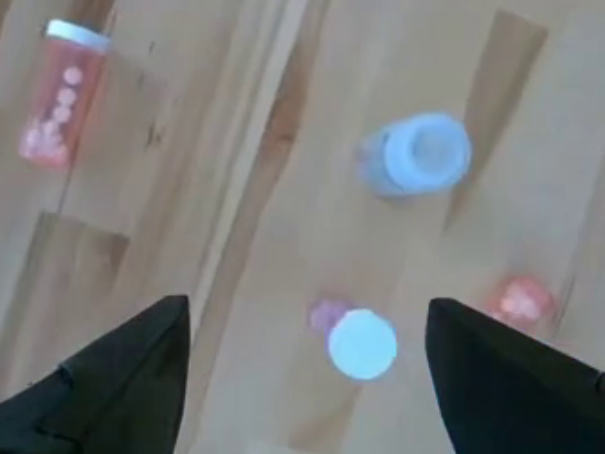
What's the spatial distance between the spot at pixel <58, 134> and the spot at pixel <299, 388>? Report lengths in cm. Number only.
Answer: 17.1
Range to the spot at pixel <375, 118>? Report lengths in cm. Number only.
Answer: 29.8
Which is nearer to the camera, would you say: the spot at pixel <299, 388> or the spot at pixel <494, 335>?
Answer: spot at pixel <494, 335>
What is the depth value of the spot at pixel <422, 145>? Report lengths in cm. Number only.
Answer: 23.6
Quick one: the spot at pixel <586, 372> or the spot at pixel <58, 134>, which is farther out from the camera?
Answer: spot at pixel <58, 134>
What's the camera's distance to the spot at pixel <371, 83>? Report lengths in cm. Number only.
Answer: 29.8
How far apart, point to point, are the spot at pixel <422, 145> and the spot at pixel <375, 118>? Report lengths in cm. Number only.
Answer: 6.7
